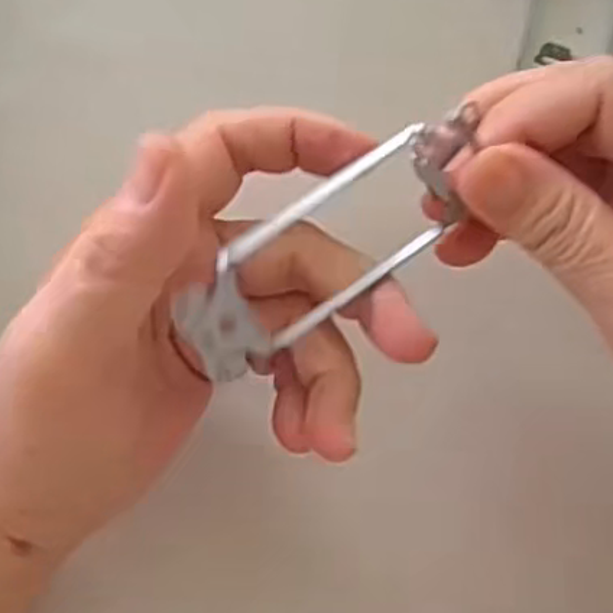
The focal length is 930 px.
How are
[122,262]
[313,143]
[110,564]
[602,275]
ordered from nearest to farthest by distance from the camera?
[122,262] < [602,275] < [313,143] < [110,564]

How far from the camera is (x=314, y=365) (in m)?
0.284

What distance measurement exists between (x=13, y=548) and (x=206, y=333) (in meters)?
0.081

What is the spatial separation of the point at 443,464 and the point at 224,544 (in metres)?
0.081

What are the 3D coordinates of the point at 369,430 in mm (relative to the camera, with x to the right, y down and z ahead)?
(22, 43, 326)

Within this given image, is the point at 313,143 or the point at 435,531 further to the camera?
the point at 435,531

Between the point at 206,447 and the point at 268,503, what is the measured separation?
2.9 centimetres

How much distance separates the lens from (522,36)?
36.9 centimetres

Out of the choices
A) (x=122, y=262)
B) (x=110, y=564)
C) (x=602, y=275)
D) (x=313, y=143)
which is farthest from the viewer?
(x=110, y=564)

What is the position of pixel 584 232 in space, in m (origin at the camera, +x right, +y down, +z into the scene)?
(0.076, -0.020, 0.250)

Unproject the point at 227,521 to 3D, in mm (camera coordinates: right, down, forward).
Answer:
(-27, 75, 324)

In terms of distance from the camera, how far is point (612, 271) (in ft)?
0.812

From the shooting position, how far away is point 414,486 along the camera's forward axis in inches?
12.96

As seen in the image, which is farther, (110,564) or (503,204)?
(110,564)

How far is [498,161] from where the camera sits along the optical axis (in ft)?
0.827

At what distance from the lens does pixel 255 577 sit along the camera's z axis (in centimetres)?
32.5

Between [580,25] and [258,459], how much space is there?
21.4cm

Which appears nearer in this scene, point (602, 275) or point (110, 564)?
point (602, 275)

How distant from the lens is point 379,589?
328 mm

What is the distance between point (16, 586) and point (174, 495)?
66 millimetres

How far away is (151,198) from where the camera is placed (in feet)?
0.707

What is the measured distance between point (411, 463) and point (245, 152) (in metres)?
0.127

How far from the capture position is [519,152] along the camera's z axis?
252 mm
